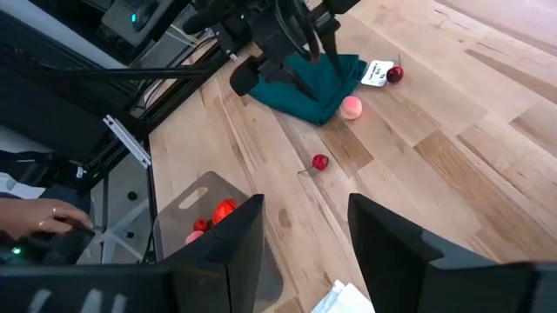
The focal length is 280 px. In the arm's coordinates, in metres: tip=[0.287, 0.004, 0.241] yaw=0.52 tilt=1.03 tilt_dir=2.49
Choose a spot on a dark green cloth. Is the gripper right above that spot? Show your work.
Dark green cloth: pixel (291, 100)
Going straight down, the gripper lands at: (427, 283)
Gap right in the image ≈ -0.146 m
Gap up in the image ≈ 0.305 m
Image right, in the arm's axes = (cos(yaw), sin(yaw)) = (cos(0.52), sin(0.52)) = (0.868, 0.497)
Image up, in the arm's axes = (-sin(yaw), cos(yaw)) = (-0.497, 0.868)
Move = gap right * image right + gap up * image up = -0.146 * (0.868, 0.497) + 0.305 * (-0.497, 0.868) = (-0.278, 0.192) m
Target = tip + move = (0.287, 0.004) + (-0.278, 0.192) = (0.009, 0.196) m
Length of the move = sqrt((-0.278)^2 + 0.192^2) = 0.338 m
Lined up (within 0.02 m)? 0.338 >= 0.02, so no
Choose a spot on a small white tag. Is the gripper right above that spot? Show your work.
Small white tag: pixel (376, 71)
Going straight down, the gripper lands at: (427, 283)
Gap right in the image ≈ 0.003 m
Gap up in the image ≈ 0.299 m
Image right, in the arm's axes = (cos(yaw), sin(yaw)) = (cos(0.52), sin(0.52)) = (0.868, 0.497)
Image up, in the arm's axes = (-sin(yaw), cos(yaw)) = (-0.497, 0.868)
Move = gap right * image right + gap up * image up = 0.003 * (0.868, 0.497) + 0.299 * (-0.497, 0.868) = (-0.146, 0.261) m
Target = tip + move = (0.287, 0.004) + (-0.146, 0.261) = (0.141, 0.265) m
Length of the move = sqrt((-0.146)^2 + 0.261^2) = 0.299 m
Lined up (within 0.02 m)? 0.299 >= 0.02, so no
